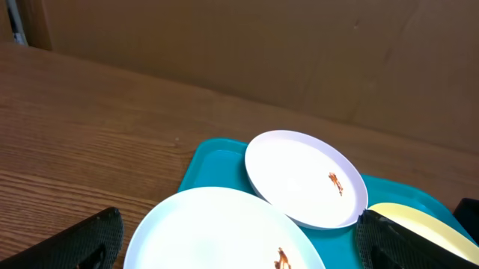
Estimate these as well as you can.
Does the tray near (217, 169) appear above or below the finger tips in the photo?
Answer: Above.
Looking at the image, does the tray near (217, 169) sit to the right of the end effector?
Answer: No.
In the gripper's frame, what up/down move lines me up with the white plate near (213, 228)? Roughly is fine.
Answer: Down 13 centimeters.
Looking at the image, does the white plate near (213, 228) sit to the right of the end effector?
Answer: No.
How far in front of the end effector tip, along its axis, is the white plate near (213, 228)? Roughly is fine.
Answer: 12 centimeters.
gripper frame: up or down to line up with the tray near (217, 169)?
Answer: Down.
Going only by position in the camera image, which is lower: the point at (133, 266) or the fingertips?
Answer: The point at (133, 266).
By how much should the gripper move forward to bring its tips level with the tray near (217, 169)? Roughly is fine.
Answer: 22 centimeters.
